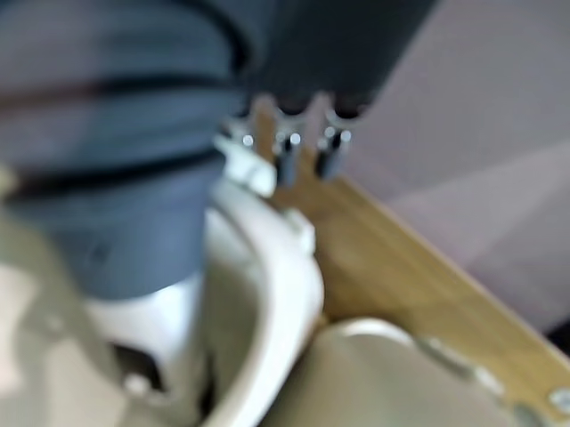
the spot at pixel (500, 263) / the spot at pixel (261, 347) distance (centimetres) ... 18.1
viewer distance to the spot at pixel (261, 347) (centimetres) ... 8.2
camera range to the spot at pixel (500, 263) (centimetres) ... 18.2
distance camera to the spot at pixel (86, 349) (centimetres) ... 9.9
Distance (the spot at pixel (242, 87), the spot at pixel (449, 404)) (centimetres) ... 12.6
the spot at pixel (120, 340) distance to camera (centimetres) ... 6.6
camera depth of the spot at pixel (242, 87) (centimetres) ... 6.9
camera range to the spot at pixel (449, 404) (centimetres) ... 10.2
